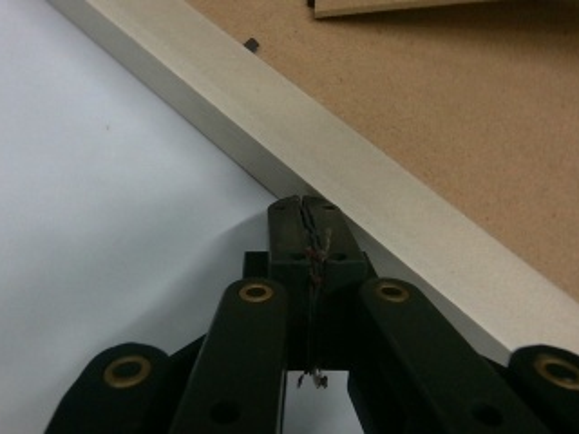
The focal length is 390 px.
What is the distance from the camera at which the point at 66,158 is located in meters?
0.126

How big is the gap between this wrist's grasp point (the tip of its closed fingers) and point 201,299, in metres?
0.033

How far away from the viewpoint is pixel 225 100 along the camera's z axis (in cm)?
11.1

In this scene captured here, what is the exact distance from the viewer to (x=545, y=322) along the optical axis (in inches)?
4.04

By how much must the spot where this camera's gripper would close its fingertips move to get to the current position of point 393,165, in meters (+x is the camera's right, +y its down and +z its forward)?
(0.028, -0.023, 0.004)

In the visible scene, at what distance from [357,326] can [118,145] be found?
0.102 m

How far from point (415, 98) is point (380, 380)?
0.432 ft

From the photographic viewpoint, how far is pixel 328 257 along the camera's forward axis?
0.253 feet

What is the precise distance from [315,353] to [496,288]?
0.179 feet

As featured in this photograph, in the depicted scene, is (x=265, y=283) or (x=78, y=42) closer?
(x=265, y=283)

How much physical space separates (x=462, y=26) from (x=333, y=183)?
137 mm

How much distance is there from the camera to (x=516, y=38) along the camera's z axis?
19.4cm

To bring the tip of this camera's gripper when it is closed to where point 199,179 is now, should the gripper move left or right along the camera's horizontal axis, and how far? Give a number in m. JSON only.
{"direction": "left", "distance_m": 0.031}

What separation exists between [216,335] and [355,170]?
2.66 inches

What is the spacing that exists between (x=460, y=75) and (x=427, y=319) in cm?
14.7

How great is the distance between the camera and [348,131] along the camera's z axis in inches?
4.74

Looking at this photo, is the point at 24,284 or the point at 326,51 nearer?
the point at 24,284

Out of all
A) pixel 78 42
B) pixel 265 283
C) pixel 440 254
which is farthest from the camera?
pixel 78 42

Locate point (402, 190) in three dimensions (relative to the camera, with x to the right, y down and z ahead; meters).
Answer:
(0.032, -0.007, 0.113)

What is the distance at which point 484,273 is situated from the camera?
0.343ft

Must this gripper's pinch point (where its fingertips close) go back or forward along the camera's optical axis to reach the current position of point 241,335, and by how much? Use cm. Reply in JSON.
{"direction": "back", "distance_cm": 5.4}

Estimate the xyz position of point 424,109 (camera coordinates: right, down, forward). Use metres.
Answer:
(0.055, -0.044, 0.165)

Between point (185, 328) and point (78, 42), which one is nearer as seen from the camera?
point (185, 328)

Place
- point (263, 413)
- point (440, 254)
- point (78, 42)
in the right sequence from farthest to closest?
point (78, 42) > point (440, 254) > point (263, 413)

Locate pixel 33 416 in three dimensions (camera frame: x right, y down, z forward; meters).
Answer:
(-0.065, 0.051, 0.095)

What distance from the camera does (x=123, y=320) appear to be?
10.8 centimetres

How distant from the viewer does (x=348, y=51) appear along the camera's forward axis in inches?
6.66
